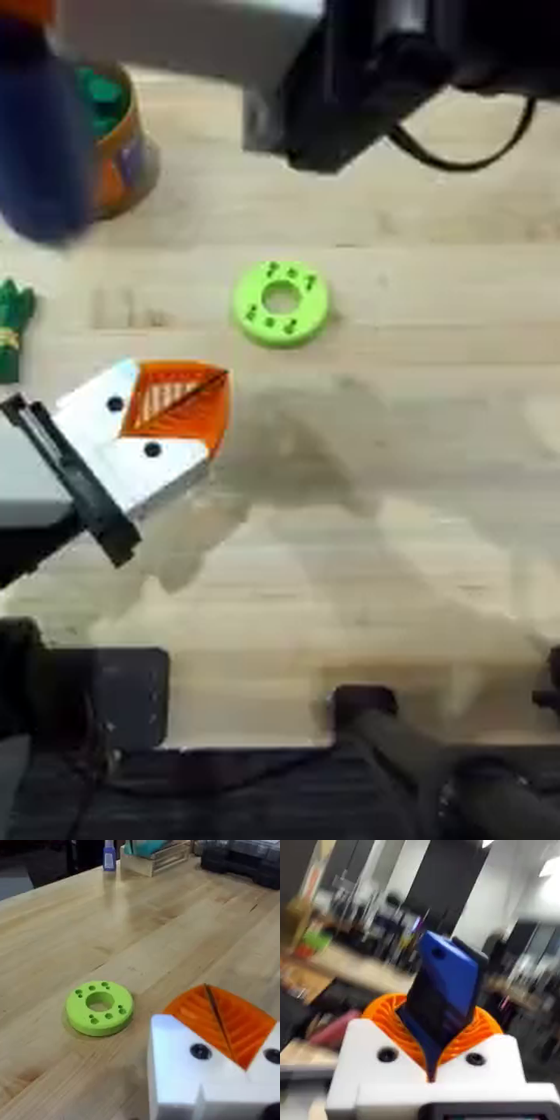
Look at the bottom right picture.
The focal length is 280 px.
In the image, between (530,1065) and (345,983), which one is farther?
(530,1065)

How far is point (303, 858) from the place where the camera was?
307.9cm

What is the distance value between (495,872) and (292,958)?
17.585ft

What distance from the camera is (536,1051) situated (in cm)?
386.7

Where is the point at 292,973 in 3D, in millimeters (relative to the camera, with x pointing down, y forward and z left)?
(-42, 1778, 797)

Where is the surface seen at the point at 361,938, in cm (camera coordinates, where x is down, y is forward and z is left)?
(-51.0, 347.4, 71.8)

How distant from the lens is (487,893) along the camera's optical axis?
6.36 metres

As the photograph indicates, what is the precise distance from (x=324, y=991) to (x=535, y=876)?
237.84 inches

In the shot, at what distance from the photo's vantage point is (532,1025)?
3.80 metres

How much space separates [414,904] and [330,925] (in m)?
1.85

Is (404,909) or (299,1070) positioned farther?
(404,909)

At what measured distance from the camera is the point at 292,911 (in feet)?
7.81

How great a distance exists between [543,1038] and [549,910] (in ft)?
10.03

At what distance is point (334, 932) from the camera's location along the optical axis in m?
3.95

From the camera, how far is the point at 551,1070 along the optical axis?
12.330ft

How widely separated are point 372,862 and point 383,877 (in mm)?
443

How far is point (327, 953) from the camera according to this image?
2.78m

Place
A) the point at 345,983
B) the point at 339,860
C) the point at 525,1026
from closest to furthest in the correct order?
the point at 345,983 → the point at 525,1026 → the point at 339,860

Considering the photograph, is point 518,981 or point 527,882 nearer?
point 518,981

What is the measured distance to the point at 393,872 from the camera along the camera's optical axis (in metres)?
5.70

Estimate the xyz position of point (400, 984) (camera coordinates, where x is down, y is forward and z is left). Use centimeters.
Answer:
(4.7, 265.6, 18.5)

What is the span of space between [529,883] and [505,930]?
3.835 ft

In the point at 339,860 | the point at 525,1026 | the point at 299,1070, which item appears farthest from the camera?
the point at 339,860
